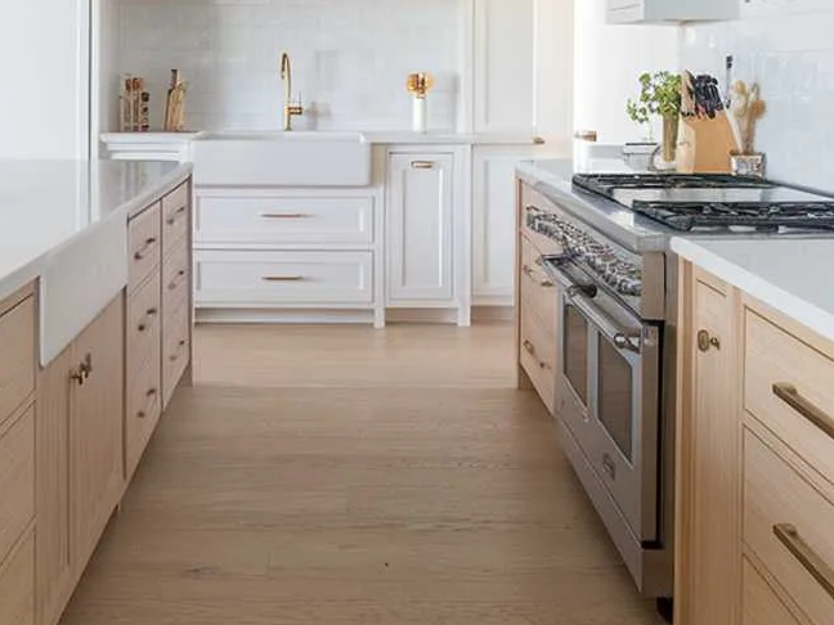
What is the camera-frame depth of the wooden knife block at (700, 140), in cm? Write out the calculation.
Edge pixels: (703, 116), (703, 174)
True span across the view ≈ 16.7 cm
Span in pixels = 174 - 116 = 58 px
Focal length ≈ 1190 px
Depth = focal length × true span / span in pixels = 1190 × 16.7 / 58 = 342.6 cm
